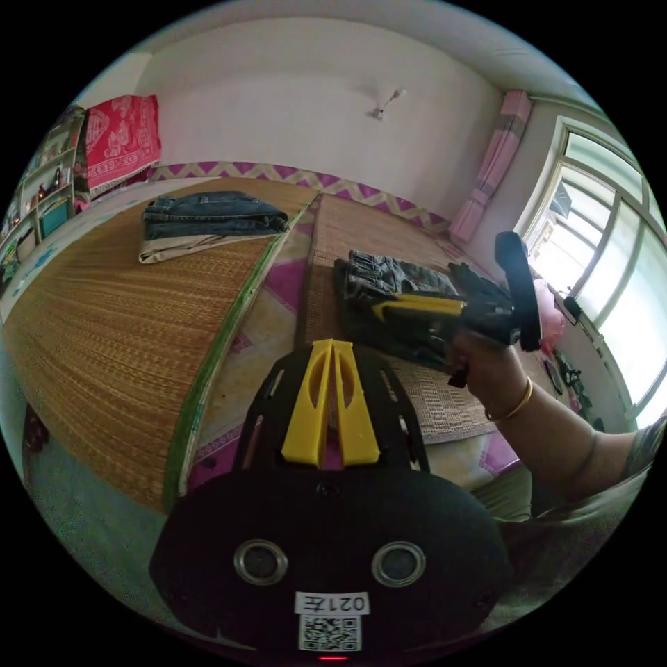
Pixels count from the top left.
[request] Which one is more distant from the lens: point (182, 413) or point (240, 403)?
[reply] Point (240, 403).
[request] What depth does the camera see point (188, 260) at in inches? No need to be exact. Spell it out.
[reply] Fourteen inches.
[request] is point (249, 397) nearer to camera compared to point (415, 177)
[reply] Yes.
[request] Depth of point (286, 258) from the viewer in inches? No need to be exact. Spell it out.
[reply] Twenty-one inches.
[request] How much distance separates the camera from point (269, 317) in inches? No need to be exact. Spell it out.
[reply] Fourteen inches.
